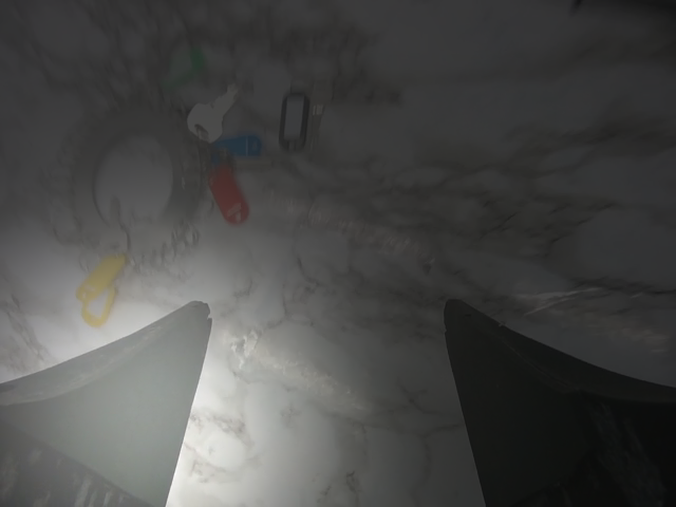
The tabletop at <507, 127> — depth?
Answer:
27.1 centimetres
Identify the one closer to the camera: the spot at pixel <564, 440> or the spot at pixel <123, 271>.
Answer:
The spot at pixel <564, 440>
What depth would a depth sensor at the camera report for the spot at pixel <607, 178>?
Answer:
25.2 centimetres
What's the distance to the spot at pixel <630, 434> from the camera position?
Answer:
5.4 centimetres
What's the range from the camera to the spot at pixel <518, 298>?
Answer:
26.0 centimetres
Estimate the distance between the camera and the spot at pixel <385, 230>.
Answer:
28.8 centimetres
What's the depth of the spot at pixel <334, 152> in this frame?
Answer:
30.4 centimetres
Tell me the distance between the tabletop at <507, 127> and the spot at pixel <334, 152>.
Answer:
11.9 centimetres
